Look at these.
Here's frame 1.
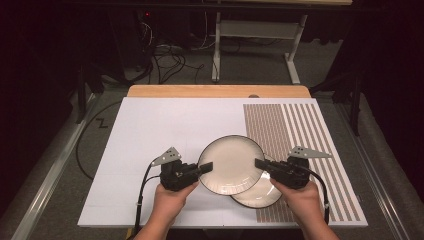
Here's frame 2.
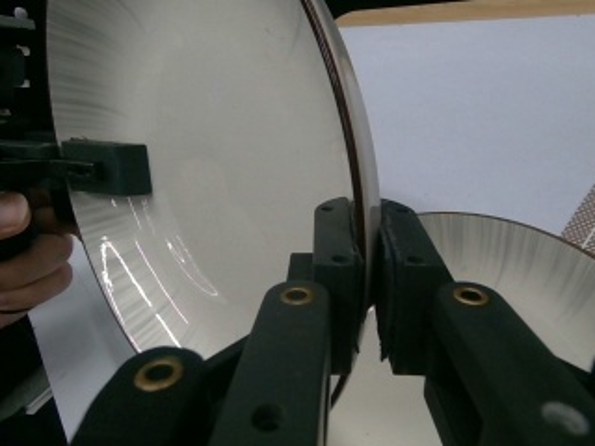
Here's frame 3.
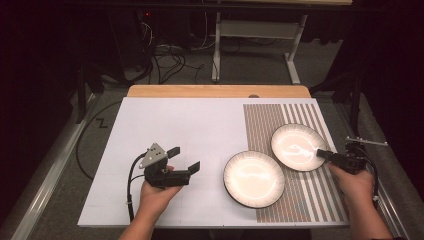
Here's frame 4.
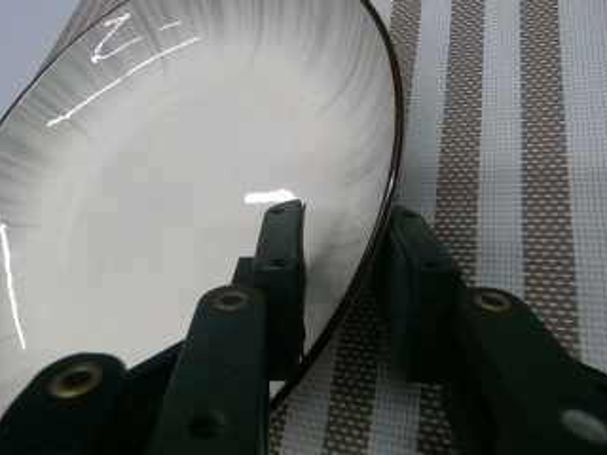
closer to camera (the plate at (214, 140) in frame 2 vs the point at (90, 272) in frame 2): the plate at (214, 140) in frame 2
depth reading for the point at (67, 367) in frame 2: 11.0 inches
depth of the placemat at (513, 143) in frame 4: 4.7 inches
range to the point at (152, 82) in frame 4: 7.0 inches
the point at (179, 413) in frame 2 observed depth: 2.0 inches
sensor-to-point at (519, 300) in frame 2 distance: 6.3 inches
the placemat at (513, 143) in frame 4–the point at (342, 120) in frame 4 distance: 2.0 inches
